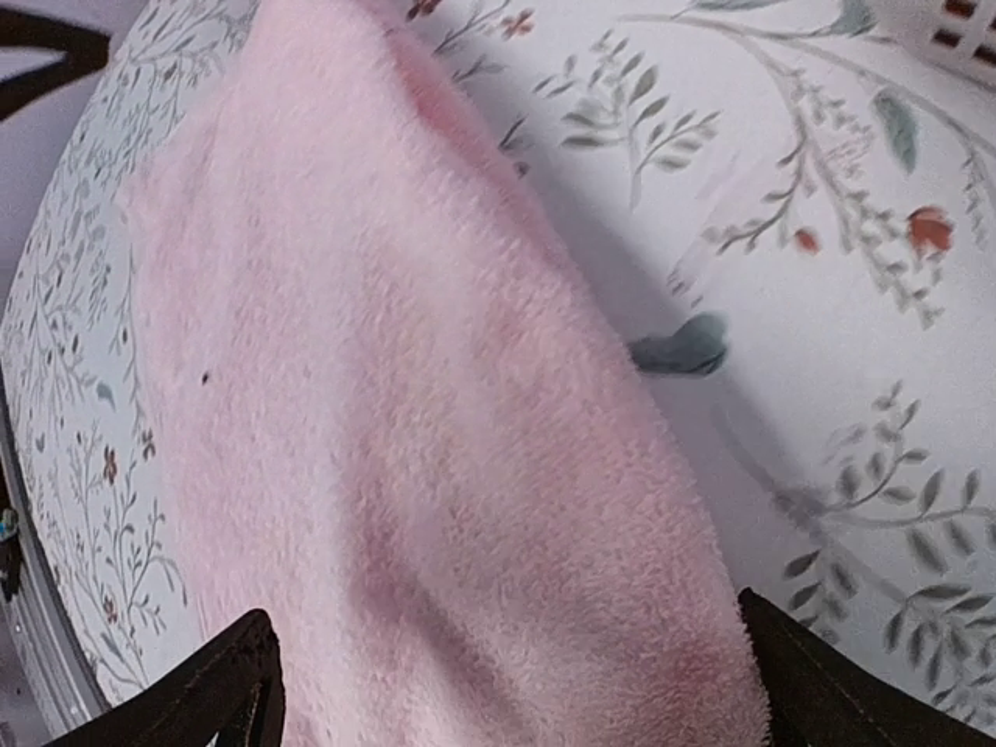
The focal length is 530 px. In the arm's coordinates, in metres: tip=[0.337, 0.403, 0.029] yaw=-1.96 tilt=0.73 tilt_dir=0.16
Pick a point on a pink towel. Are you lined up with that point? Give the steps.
Pink towel: at (424, 462)
Spot straight below the gripper: (521, 631)
Offset right in the picture: about -0.024 m
Offset up in the picture: about 0.035 m
Picture right, in the arm's axes = (cos(yaw), sin(yaw)) = (cos(-1.96), sin(-1.96)) = (-0.379, -0.925)
Picture up, in the arm's axes = (-sin(yaw), cos(yaw)) = (0.925, -0.379)
Move = offset right * picture right + offset up * picture up = -0.024 * (-0.379, -0.925) + 0.035 * (0.925, -0.379) = (0.041, 0.009) m
New position = tip + move = (0.337, 0.403) + (0.041, 0.009) = (0.378, 0.412) m
Length of the move = sqrt(0.041^2 + 0.009^2) = 0.042 m
Lined up (within 0.02 m)? 0.042 >= 0.02, so no
